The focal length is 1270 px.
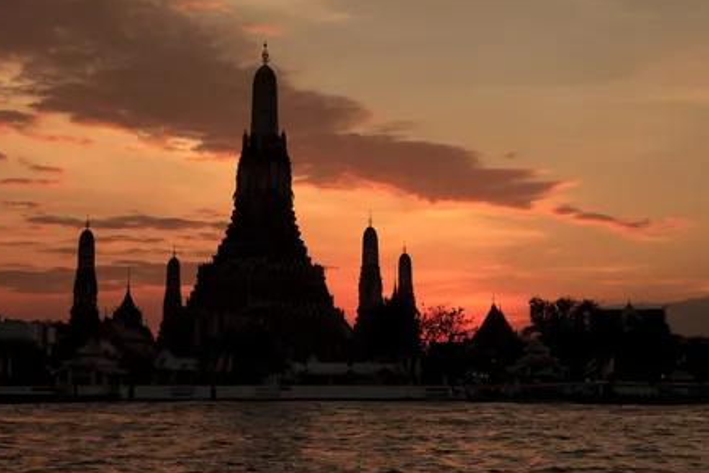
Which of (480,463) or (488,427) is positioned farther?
(488,427)

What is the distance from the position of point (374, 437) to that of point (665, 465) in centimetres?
1504

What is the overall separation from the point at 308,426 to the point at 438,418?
1281 centimetres

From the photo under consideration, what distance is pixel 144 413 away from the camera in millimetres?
75569

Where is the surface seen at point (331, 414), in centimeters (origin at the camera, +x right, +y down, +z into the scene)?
(-132, 1031, 7333)

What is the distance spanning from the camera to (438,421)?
67016 mm

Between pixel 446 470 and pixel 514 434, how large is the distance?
18.5 m

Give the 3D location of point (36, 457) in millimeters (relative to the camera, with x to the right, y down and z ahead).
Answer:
(-10250, 7134, 41107)

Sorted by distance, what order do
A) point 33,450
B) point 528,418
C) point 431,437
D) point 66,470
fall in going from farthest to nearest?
1. point 528,418
2. point 431,437
3. point 33,450
4. point 66,470

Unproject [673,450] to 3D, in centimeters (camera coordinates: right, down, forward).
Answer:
(1159, 779, 4600)

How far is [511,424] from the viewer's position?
64.5m

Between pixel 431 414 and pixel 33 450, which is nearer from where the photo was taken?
pixel 33 450

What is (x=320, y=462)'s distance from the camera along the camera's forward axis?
132ft

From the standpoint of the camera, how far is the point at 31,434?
173 feet

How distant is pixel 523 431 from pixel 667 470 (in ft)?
66.4

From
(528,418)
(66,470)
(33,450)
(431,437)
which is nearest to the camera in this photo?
(66,470)

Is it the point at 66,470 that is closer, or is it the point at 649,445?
the point at 66,470

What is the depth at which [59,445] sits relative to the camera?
45932 millimetres

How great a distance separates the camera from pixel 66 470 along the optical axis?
119ft

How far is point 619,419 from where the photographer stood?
7074cm

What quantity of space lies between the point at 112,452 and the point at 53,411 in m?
35.7

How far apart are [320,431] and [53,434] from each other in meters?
11.5

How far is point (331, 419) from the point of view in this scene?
219 feet
